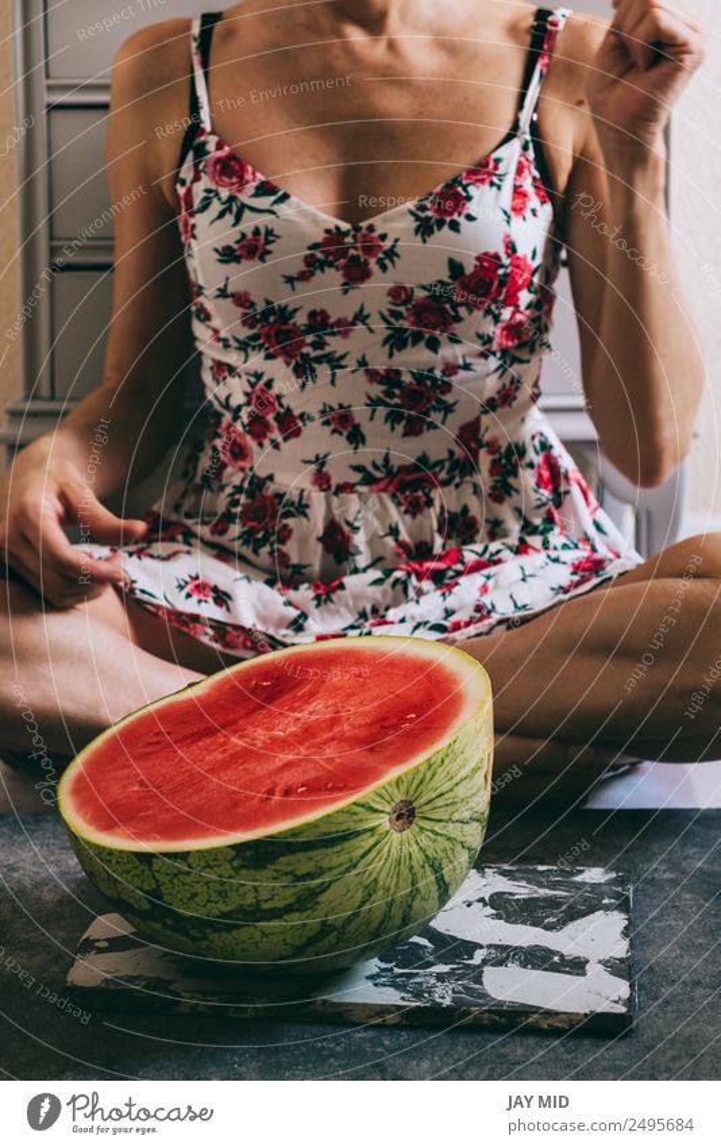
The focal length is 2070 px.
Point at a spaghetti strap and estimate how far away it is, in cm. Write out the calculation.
Pixel: (199, 80)
Edge pixels: (178, 169), (205, 12)
Size in pixels = √((205 - 178)² + (169 - 12)²) = 159 px
True size ≈ 12.8 cm
Depth = focal length × true size / size in pixels = 2070 × 12.8 / 159 = 166.6 cm
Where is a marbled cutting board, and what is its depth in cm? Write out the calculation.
Pixel: (419, 978)
Edge pixels: (70, 990), (629, 946)
Size in pixels = √((629 - 70)² + (990 - 946)²) = 561 px
True size ≈ 32.4 cm
Depth = focal length × true size / size in pixels = 2070 × 32.4 / 561 = 119.6 cm
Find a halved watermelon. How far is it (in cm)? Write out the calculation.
Pixel: (290, 803)
Edge pixels: (80, 859), (489, 746)
Size in pixels = √((489 - 80)² + (859 - 746)²) = 424 px
True size ≈ 23.6 cm
Depth = focal length × true size / size in pixels = 2070 × 23.6 / 424 = 115.2 cm
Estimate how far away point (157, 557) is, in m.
1.619
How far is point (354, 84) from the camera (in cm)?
162.5
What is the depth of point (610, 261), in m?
1.563
